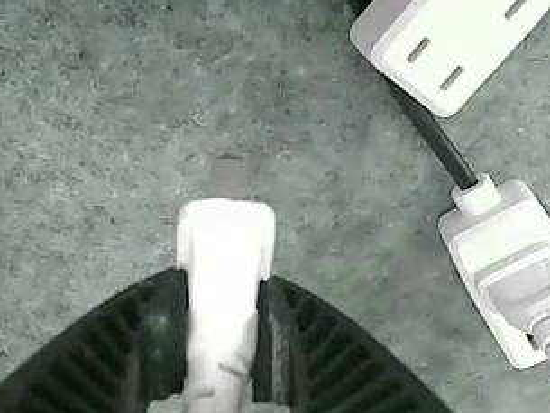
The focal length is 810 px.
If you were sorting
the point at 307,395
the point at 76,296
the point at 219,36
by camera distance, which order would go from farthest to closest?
the point at 76,296 > the point at 219,36 > the point at 307,395

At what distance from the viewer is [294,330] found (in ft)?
0.40

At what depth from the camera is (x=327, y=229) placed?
0.23 metres

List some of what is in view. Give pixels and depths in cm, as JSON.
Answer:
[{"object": "plug", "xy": [226, 251], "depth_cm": 13.1}, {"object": "mat", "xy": [45, 8], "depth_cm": 20.3}]

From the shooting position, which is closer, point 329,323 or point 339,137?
point 329,323

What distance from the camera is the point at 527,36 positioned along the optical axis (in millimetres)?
211

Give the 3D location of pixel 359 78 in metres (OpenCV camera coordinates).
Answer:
(0.023, -0.034, 0.214)

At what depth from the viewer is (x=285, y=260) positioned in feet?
0.79

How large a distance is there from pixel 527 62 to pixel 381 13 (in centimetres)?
4.8

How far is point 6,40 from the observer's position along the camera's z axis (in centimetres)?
20.6

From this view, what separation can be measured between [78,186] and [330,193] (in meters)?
0.07

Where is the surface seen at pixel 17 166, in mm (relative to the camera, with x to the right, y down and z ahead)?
(-71, -11, 223)

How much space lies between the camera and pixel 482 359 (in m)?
0.26

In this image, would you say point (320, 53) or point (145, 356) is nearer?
point (145, 356)

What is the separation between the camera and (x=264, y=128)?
0.22 meters

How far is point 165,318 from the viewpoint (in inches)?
4.74

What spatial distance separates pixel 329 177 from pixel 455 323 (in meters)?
0.07
